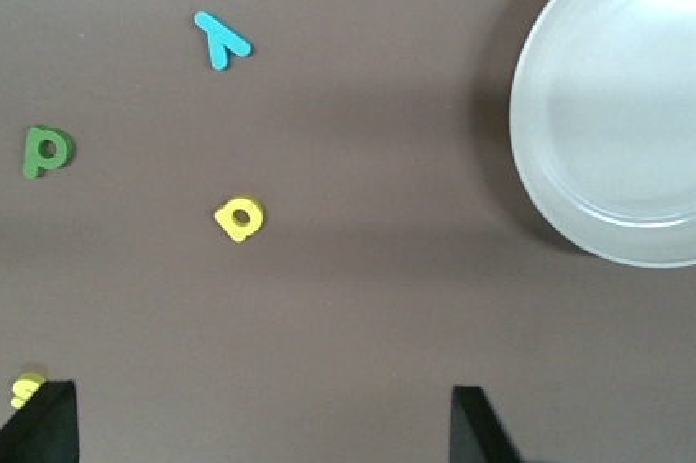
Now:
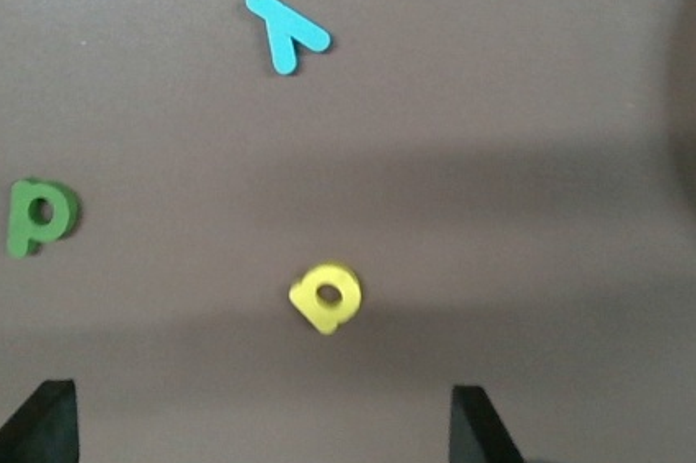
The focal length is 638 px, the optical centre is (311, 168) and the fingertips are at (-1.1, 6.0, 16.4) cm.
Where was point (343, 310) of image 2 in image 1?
[250, 227]
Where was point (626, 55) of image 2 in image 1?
[447, 68]
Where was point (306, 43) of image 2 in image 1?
[234, 50]
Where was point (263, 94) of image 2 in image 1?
[203, 82]
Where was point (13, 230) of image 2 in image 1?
[27, 160]
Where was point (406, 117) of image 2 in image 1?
[299, 103]
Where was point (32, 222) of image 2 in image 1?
[40, 155]
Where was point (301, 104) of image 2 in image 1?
[228, 90]
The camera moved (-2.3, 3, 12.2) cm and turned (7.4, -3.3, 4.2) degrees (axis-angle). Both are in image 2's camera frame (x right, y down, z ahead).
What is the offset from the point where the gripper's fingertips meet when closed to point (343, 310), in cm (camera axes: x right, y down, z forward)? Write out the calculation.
Match in image 1: (250, 227)
Lens distortion: small
With the camera's turn undone = (250, 227) rotated by (-7.4, 3.3, -4.2) degrees = (294, 314)
Shift in x = 294 - 343 = -49 px
Pixels from centre = 294 - 311 = -17 px
Depth = (focal length * move right - pixels from centre * move ahead) / shift = (638 * (-2.3) - (-17) * 12.2) / (-49) = (-1467.4 - (-207.4)) / (-49) = -1260 / (-49) = 25.7 cm
Right of the camera = (x - centre x) * depth / focal length = (343 - 311) * 25.7 / 638 = 1.3 cm
Down from the camera = (y - centre y) * depth / focal length = (310 - 168) * 25.7 / 638 = 5.7 cm
Offset = (right, down, depth) - fingertips = (1.3, 5.7, 25.7) - (-1.1, 6.0, 16.4) = (2.4, -0.3, 9.3) cm
Between the fingers? no
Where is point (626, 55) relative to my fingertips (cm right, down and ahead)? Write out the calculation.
Match in image 1: (447, 68)
Lens distortion: small
With the camera's turn undone = (447, 68) rotated by (-7.4, 3.3, -4.2) degrees = (479, 139)
Shift in x = 479 - 626 = -147 px
Pixels from centre = 479 - 311 = 168 px
Depth = (focal length * move right - pixels from centre * move ahead) / shift = (638 * (-2.3) - 168 * 12.2) / (-147) = (-1467.4 - 2049.6) / (-147) = -3517 / (-147) = 23.9 cm
Right of the camera = (x - centre x) * depth / focal length = (626 - 311) * 23.9 / 638 = 11.8 cm
Down from the camera = (y - centre y) * depth / focal length = (55 - 168) * 23.9 / 638 = -4.2 cm
Offset = (right, down, depth) - fingertips = (11.8, -4.2, 23.9) - (-1.1, 6.0, 16.4) = (12.9, -10.2, 7.5) cm
Between the fingers? no
